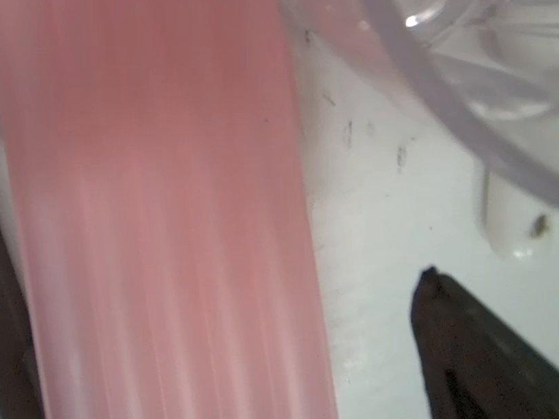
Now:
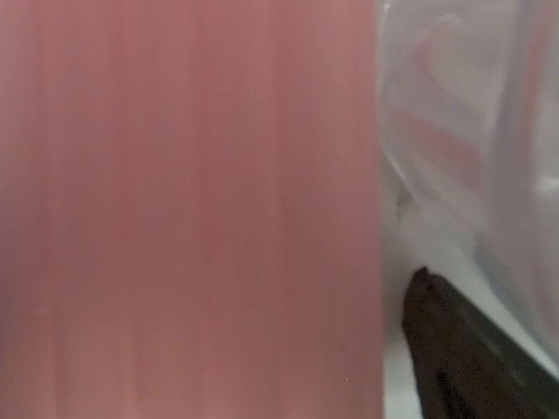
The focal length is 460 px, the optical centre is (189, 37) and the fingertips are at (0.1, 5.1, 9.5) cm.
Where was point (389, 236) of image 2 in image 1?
[295, 57]
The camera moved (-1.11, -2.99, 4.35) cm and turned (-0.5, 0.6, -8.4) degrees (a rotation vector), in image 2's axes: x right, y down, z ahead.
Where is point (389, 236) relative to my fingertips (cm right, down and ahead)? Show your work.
Match in image 1: (295, 57)
Lens distortion: small
With the camera's turn undone = (295, 57) rotated by (0.5, -0.6, 8.4) degrees = (286, 68)
Disparity in y = 68 − 236 = -168 px
Pixels from centre = 68 − 37 = 31 px
Depth = (focal length × move down − pixels from centre × move ahead) ÷ disparity = (460 × (-2.99) − 31 × 4.35) ÷ (-168) = (-1375.4 − 134.85) ÷ (-168) = -1510.25 ÷ (-168) = 9.0 cm
Right of the camera ≈ 3.9 cm
Down from the camera ≈ 3.7 cm
Offset = (right, down, depth) − fingertips = (3.9, 3.7, 9.0) − (0.1, 5.1, 9.5) = (3.8, -1.4, -0.5) cm
Between the fingers? maybe
